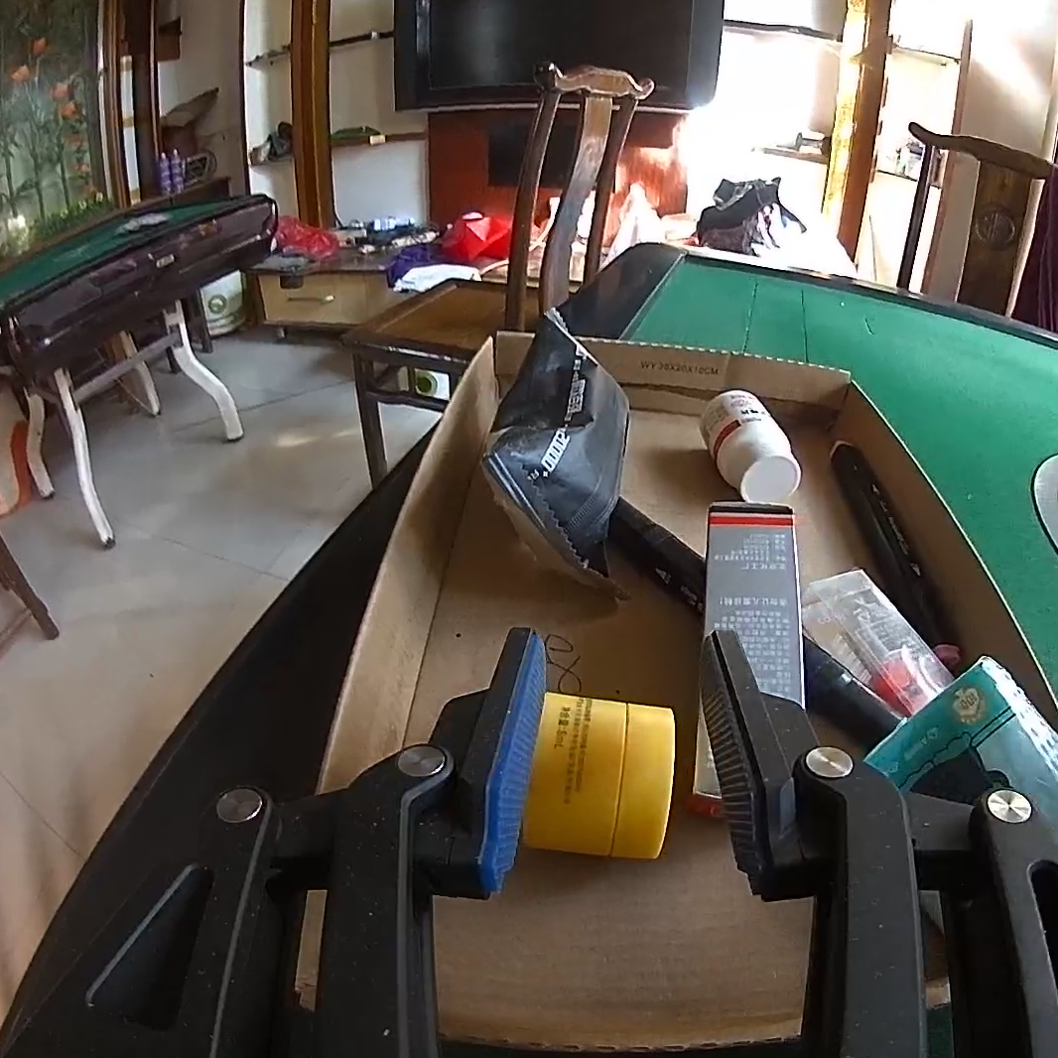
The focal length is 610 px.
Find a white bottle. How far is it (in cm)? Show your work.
Location: (749, 446)
Endpoints: (715, 467), (784, 433)
Size in the image = √((784 − 715)² + (467 − 433)²) = 77 px
Actual size ≈ 3.3 cm
Depth = focal length × actual size / size in the image = 610 × 3.3 / 77 = 26.1 cm
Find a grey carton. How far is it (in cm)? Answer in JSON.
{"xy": [749, 591], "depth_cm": 16.4}
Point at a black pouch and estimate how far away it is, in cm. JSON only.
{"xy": [562, 451], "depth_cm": 18.8}
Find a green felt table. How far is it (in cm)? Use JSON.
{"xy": [973, 411], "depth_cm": 39.3}
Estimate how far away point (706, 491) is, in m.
0.27
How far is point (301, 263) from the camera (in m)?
1.46
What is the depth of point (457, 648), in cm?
18.9
